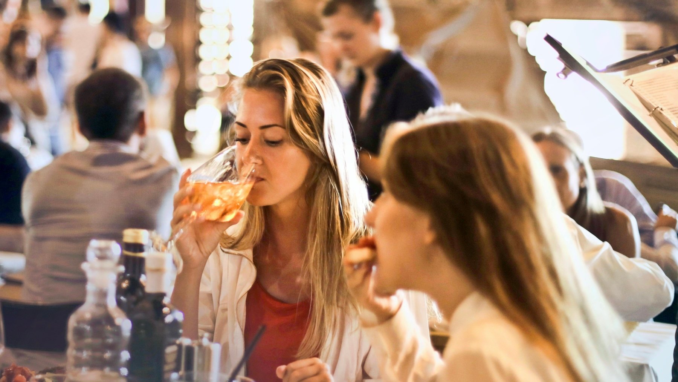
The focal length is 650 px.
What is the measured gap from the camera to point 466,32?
4.56m

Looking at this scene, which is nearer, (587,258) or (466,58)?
(587,258)

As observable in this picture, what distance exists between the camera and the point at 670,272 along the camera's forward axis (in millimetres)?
2758

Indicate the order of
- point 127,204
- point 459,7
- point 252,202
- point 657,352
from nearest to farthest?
point 252,202 < point 657,352 < point 127,204 < point 459,7

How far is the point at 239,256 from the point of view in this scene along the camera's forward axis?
1.63 meters

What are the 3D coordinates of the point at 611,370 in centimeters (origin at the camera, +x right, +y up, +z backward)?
(36, -24, -86)

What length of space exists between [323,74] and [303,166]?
0.86 ft

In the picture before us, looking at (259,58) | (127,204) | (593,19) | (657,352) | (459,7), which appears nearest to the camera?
(657,352)

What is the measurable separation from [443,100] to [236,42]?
2283 mm

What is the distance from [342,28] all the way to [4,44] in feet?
10.9

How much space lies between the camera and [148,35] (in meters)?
6.20

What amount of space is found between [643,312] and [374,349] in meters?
1.48

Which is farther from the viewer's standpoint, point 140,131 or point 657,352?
point 140,131

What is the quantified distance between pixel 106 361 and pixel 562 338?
2.23 feet

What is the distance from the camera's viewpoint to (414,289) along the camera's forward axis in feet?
2.99

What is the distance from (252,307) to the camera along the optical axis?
1.59 metres

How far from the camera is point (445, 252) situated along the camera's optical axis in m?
0.87

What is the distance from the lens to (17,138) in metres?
3.63

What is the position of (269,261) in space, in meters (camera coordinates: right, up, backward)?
(-0.18, -0.18, -1.67)

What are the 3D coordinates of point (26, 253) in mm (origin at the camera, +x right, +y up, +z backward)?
(-1216, -242, -2537)

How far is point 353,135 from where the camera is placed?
321 centimetres

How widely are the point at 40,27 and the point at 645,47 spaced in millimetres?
4645

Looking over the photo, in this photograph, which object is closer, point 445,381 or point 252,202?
point 445,381
